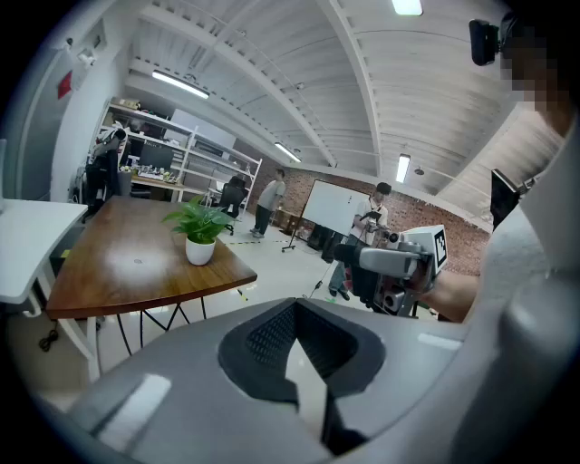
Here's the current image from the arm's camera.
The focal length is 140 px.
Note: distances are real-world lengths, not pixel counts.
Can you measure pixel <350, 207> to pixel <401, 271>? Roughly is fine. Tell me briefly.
Straight line: 255 cm.
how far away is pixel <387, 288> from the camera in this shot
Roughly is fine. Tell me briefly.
Estimated at 18 cm.
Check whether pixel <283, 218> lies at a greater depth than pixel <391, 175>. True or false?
true
